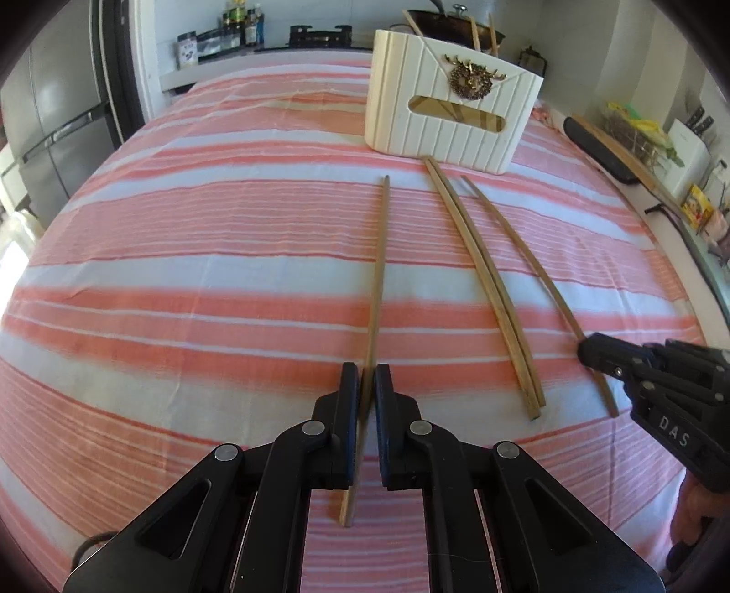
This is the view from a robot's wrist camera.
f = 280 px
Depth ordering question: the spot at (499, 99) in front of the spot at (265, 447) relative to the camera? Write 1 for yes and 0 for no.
0

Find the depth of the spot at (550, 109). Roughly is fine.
In this image, the depth of the spot at (550, 109) is roughly 0.47m.

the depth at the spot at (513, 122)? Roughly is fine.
The spot at (513, 122) appears at a camera distance of 0.20m.

